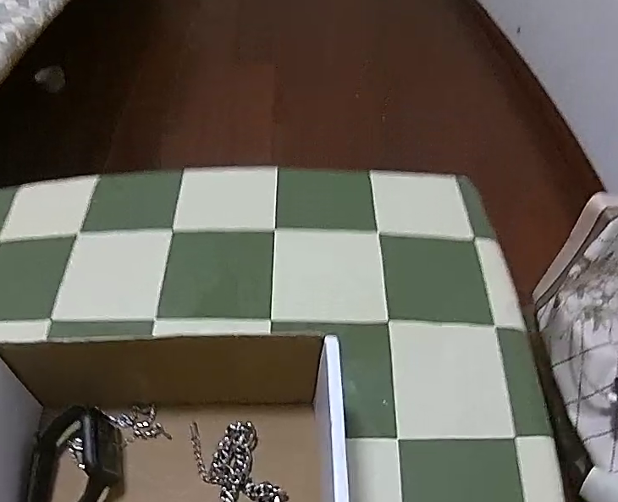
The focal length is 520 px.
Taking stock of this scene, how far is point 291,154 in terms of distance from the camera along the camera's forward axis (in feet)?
3.763

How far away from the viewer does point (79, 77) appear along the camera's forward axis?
1394 mm

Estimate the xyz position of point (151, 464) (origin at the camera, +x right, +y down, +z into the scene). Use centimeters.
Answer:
(-8.8, 11.4, 26.0)

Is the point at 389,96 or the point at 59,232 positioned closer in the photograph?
the point at 59,232

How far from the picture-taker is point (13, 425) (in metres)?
0.238

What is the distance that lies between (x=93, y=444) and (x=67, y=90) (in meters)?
1.379

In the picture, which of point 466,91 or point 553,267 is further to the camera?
point 466,91

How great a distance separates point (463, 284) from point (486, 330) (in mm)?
39

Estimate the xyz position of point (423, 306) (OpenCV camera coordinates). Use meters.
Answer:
(0.076, 0.035, 0.342)

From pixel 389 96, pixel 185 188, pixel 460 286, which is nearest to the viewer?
pixel 460 286

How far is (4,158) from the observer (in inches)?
44.92

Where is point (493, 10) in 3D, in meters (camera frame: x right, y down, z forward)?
(0.633, -0.888, 1.636)

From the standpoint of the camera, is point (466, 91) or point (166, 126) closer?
point (166, 126)

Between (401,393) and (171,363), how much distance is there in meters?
0.136

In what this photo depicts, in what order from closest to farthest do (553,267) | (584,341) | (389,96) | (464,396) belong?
1. (464,396)
2. (584,341)
3. (553,267)
4. (389,96)

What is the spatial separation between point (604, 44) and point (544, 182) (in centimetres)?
38.4

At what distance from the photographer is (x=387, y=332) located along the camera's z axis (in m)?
0.327

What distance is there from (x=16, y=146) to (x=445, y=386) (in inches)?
49.25

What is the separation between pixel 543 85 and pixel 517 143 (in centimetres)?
25.3

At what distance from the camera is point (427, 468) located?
0.267 meters

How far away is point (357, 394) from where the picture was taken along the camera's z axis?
0.973 feet

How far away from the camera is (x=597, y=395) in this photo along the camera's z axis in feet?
1.910

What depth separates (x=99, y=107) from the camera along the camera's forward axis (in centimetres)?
127.3
